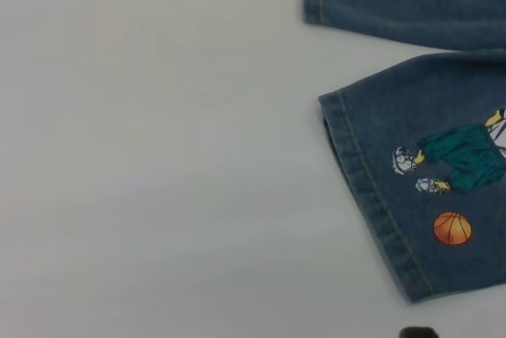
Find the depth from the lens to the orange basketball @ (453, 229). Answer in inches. Around 16 inches.
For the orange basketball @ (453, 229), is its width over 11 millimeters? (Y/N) Y
